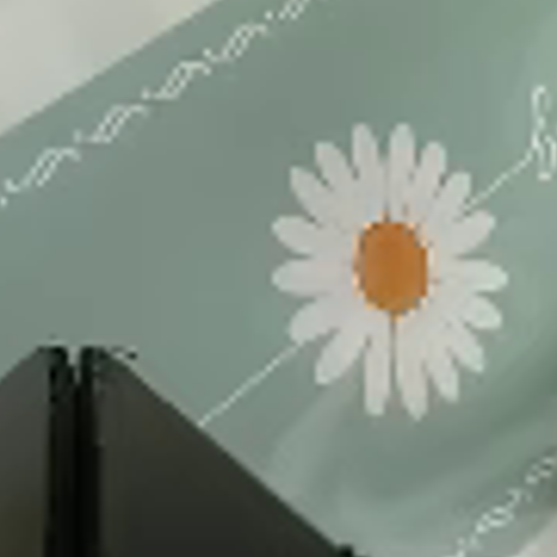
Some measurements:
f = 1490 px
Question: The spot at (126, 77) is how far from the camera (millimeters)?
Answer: It's 560mm away.

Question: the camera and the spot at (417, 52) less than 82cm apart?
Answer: Yep.

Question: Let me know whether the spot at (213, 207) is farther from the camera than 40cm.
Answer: Yep.

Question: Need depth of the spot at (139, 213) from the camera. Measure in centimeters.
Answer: I'd estimate 55.7cm.

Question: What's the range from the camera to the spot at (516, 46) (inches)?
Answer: About 26.9in from the camera.

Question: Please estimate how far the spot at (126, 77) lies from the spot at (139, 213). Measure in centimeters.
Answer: Around 5.3cm.

